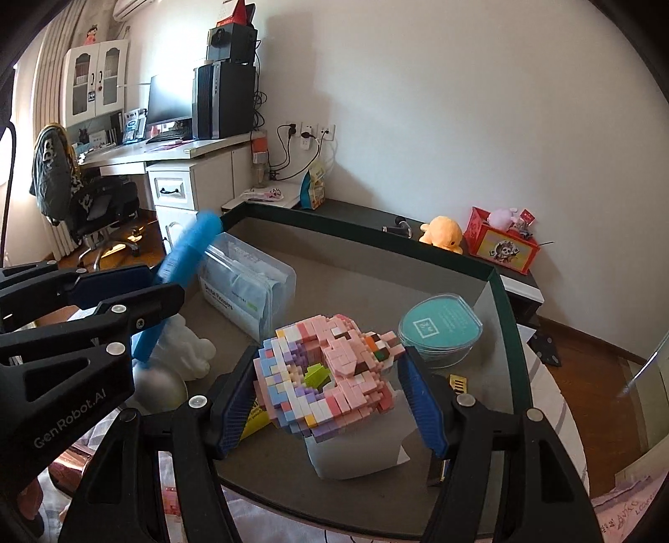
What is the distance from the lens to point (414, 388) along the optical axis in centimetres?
9.1

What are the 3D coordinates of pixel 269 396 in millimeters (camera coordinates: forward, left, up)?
(90, 23, -42)

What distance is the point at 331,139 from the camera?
1087mm

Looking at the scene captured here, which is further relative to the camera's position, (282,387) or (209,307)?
(209,307)

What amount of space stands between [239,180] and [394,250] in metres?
1.080

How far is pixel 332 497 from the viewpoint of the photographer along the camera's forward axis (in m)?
0.110

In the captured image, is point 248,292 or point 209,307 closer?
point 248,292

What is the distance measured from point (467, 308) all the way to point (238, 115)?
1.227m

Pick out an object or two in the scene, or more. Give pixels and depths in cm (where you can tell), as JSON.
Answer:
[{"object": "white block", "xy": [355, 455], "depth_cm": 10.2}, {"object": "white figurine", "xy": [188, 355], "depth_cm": 13.5}, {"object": "pink block model", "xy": [330, 376]}, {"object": "teal round container", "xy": [438, 330], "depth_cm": 17.8}]

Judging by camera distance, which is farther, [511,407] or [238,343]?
[238,343]

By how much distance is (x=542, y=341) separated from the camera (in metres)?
1.147

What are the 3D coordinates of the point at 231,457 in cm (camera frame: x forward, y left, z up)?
(12.1, 5.8, -10.2)

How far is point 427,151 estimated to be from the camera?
3.242 feet

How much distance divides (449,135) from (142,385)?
125.3cm

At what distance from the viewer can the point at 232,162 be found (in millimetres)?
994

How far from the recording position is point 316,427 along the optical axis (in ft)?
0.271

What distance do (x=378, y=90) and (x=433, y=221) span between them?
0.645m

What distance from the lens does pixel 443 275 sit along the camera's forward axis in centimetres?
24.3
